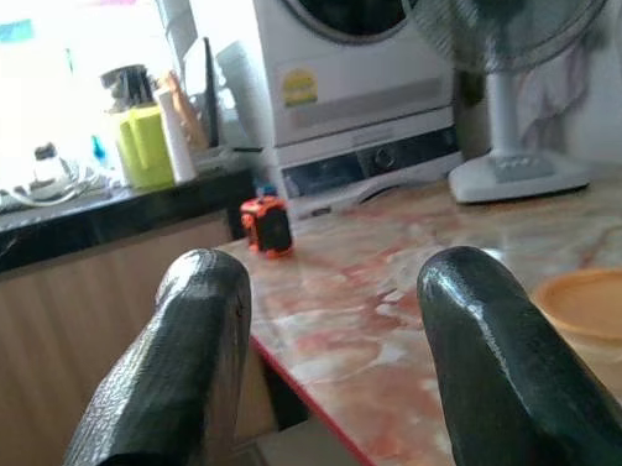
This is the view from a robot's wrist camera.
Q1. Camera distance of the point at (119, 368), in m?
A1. It's 0.066 metres away.

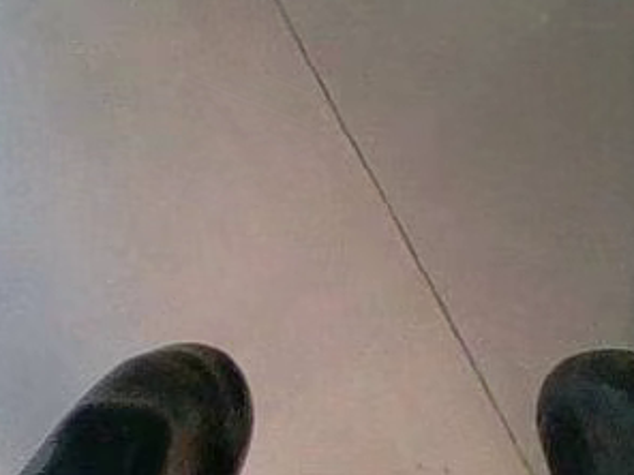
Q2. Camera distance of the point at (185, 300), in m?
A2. It's 0.666 metres away.

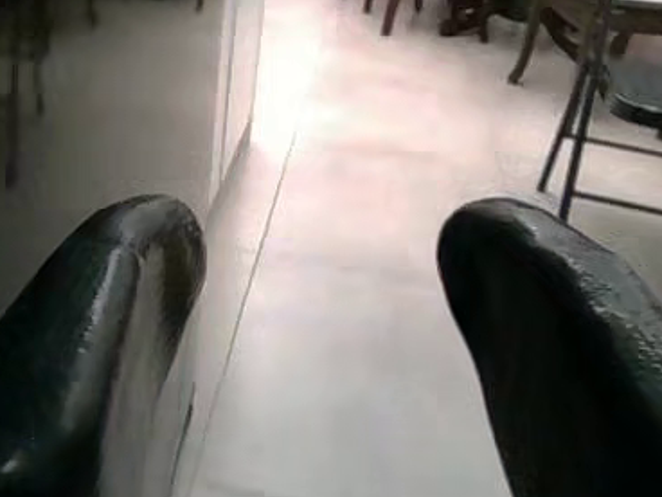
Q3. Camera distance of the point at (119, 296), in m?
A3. It's 0.070 metres away.

